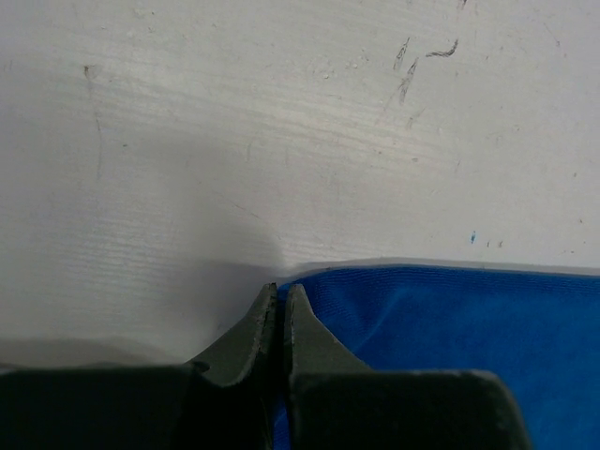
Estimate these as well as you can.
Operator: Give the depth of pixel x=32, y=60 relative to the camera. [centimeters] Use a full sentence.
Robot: Pixel x=32, y=60 is at a depth of 12.4 cm.
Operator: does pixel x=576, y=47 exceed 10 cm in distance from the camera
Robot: Yes
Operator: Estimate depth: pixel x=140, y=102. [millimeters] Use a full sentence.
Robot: In this image, the depth of pixel x=140, y=102 is roughly 135 mm.
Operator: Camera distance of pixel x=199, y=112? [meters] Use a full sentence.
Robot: In this image, the depth of pixel x=199, y=112 is roughly 0.141 m.
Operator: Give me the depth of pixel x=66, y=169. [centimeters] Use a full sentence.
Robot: Pixel x=66, y=169 is at a depth of 13.5 cm.
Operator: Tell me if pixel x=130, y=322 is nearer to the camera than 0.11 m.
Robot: No
